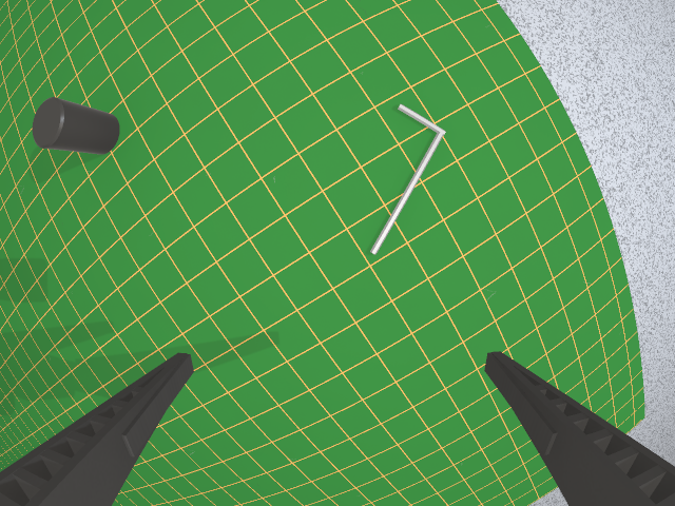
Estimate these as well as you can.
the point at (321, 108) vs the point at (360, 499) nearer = the point at (321, 108)
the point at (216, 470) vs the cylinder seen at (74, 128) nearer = the cylinder seen at (74, 128)
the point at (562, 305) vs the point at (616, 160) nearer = the point at (562, 305)
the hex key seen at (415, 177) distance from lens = 6.0 inches
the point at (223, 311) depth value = 6.5 inches
